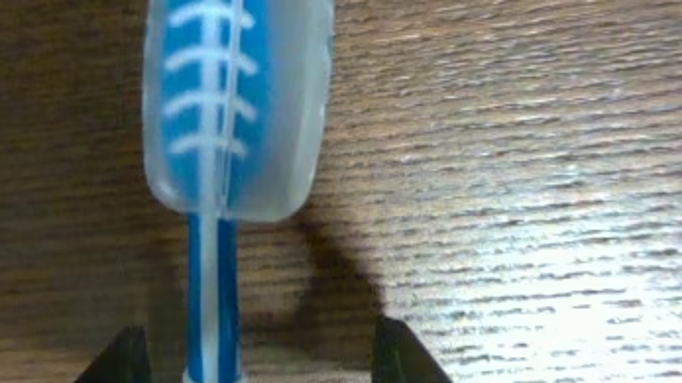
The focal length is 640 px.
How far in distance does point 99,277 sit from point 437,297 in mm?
52

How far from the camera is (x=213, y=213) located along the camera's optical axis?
75mm

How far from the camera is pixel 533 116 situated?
0.096 m

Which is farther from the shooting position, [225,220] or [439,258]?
[439,258]

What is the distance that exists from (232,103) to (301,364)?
0.052 metres

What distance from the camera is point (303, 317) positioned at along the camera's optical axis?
10.2cm

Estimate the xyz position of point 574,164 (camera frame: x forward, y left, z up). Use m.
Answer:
(0.099, -0.033, 0.004)

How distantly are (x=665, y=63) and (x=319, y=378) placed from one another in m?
0.069

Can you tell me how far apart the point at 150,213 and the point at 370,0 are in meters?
0.044

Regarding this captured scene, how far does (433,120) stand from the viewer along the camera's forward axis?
94mm

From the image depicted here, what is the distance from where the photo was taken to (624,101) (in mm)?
96

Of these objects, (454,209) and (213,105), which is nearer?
(213,105)

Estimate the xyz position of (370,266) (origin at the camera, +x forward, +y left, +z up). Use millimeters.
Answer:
(100, -4, -11)

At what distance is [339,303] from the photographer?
102 millimetres

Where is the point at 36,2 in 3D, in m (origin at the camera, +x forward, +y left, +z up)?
(0.080, 0.042, 0.026)

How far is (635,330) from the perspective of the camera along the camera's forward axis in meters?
0.110

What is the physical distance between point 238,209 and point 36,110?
0.036m

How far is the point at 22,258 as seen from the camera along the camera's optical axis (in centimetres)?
9.2

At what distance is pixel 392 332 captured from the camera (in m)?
0.091
